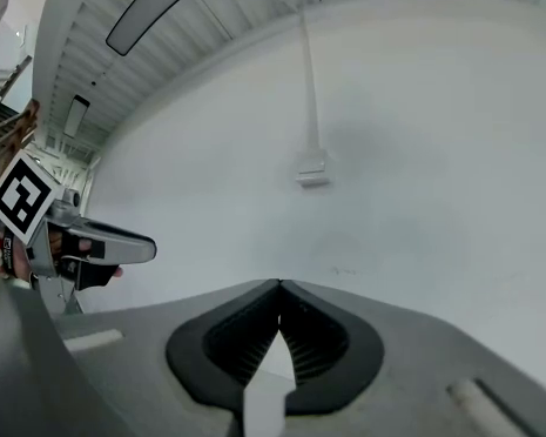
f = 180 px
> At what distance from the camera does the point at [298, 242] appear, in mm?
453 mm
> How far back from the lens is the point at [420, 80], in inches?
13.3 in
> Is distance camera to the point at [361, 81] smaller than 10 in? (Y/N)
N
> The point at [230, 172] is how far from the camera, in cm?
60.6 cm
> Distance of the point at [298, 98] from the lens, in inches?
20.8 in
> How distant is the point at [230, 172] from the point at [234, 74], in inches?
24.0 in
